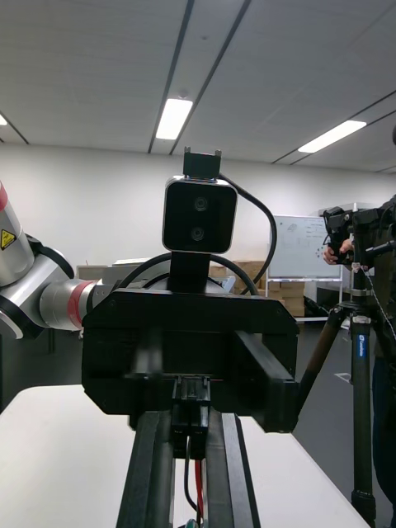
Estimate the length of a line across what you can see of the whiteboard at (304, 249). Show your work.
True size ≈ 94.4 cm
Opposite edges: (304, 277), (305, 216)
Apparent size = √((305 - 304)² + (277 - 216)²) = 61 px
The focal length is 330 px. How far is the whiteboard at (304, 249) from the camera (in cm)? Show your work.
Depth = focal length × true size / apparent size = 330 × 94.4 / 61 = 510.7 cm
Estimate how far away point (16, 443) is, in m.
0.718
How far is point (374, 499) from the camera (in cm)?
75.7
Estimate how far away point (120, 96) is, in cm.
383.2
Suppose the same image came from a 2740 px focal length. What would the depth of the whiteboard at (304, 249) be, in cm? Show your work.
Depth = focal length × true size / apparent size = 2740 × 94.4 / 61 = 4240.3 cm
